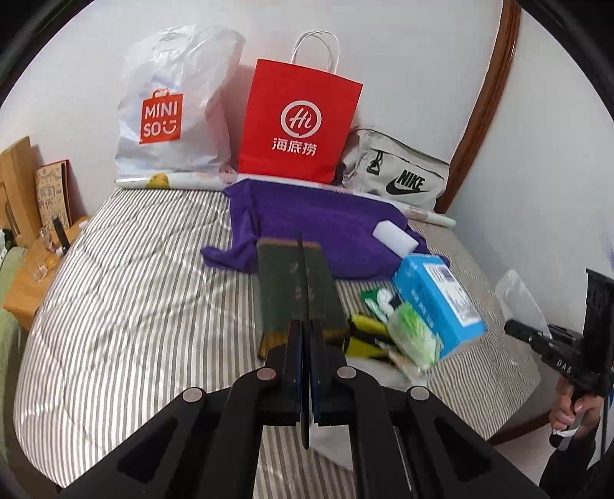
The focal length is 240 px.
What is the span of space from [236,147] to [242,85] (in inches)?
5.92

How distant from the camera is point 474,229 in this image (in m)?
0.652

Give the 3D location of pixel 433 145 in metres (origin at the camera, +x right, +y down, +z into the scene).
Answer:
(0.433, -0.405, 0.628)

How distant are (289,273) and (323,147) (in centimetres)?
36.8

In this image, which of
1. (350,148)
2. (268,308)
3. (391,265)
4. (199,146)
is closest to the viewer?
(268,308)

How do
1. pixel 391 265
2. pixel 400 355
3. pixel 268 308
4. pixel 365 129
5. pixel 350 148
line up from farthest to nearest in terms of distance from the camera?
pixel 350 148
pixel 365 129
pixel 391 265
pixel 400 355
pixel 268 308

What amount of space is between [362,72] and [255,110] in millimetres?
312

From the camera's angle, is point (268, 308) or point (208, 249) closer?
point (268, 308)

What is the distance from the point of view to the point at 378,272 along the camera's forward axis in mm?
345

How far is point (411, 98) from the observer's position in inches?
19.74

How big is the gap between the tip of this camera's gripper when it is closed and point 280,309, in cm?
7.0

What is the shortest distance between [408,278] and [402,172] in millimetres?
334

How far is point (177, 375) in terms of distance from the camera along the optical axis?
0.602 ft

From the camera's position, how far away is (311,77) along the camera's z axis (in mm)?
356

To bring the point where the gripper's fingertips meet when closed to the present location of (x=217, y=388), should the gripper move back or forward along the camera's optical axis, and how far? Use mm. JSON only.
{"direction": "forward", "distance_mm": 57}

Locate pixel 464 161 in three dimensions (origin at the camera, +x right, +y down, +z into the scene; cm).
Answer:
(57.3, -37.4, 63.6)

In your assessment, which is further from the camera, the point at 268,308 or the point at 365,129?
the point at 365,129

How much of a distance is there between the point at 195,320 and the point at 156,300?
56 millimetres

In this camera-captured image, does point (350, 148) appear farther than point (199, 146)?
Yes

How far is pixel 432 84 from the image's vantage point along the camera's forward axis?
18.31 inches

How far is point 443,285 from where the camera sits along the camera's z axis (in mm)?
294

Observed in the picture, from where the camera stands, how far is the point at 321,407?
0.198 feet

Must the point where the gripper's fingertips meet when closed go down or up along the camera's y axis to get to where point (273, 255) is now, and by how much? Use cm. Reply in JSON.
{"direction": "up", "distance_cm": 4.6}

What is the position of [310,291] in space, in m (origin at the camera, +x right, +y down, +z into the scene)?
(0.006, 0.024, 0.220)

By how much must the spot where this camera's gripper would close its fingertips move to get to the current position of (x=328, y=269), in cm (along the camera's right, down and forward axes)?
(2.7, -3.1, 12.1)

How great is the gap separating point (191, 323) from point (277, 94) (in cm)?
43.0

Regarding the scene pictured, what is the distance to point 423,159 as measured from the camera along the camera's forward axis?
0.536 metres
